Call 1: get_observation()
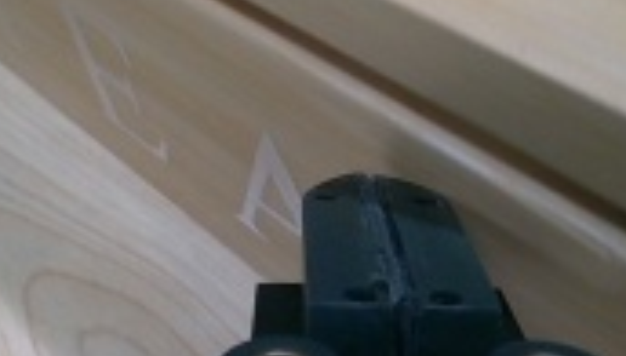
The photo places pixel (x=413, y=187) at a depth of eighty-five millimetres.
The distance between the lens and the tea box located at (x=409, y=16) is eighty-three millimetres.
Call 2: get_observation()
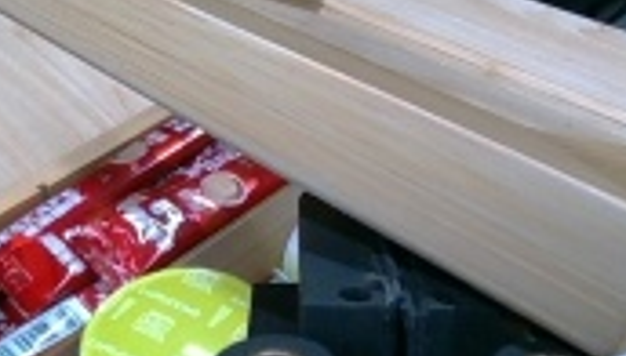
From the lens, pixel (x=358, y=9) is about five hundred twenty-three millimetres away.
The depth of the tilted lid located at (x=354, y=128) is eighty-seven millimetres.
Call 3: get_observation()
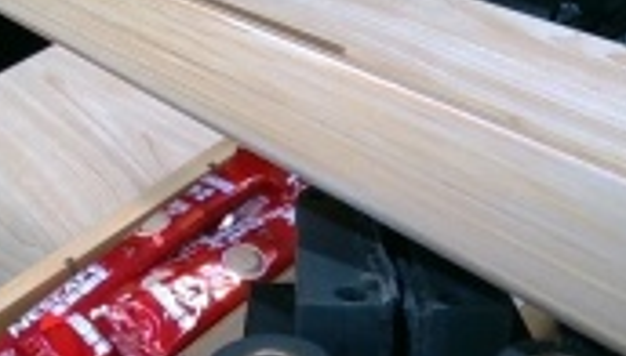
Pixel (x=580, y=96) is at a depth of four hundred forty-nine millimetres.
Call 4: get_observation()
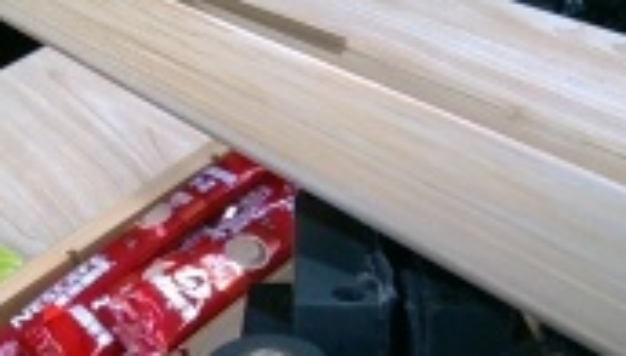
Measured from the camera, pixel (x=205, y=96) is ninety-eight millimetres away.
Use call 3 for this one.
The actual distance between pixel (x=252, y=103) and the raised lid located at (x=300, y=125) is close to eight millimetres.
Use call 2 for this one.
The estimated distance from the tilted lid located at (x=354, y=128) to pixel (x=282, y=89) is eleven millimetres.
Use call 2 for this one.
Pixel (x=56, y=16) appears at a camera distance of one hundred thirty-eight millimetres.
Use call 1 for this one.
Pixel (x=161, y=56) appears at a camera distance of one hundred thirty-six millimetres.
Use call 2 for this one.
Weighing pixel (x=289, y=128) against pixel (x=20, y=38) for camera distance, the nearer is pixel (x=289, y=128).
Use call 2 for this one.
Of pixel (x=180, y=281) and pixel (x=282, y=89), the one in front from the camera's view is pixel (x=282, y=89).
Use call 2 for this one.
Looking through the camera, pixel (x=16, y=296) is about two hundred thirty-nine millimetres away.
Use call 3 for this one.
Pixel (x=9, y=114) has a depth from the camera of five hundred nineteen millimetres.
